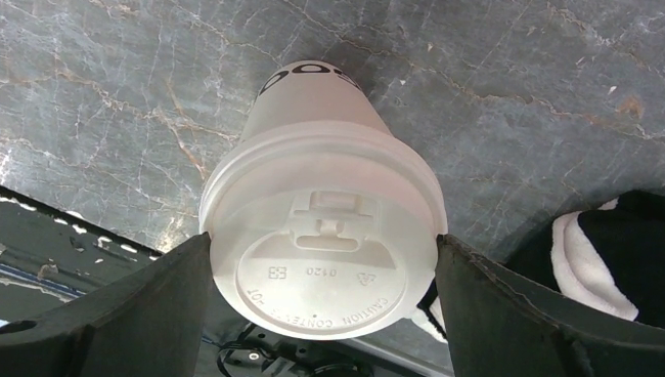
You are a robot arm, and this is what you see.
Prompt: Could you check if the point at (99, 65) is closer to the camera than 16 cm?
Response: no

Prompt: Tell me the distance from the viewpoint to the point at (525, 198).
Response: It's about 31.6 cm away.

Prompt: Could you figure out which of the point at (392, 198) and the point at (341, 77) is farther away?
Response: The farther one is the point at (341, 77).

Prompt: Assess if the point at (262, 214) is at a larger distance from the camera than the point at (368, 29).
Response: no

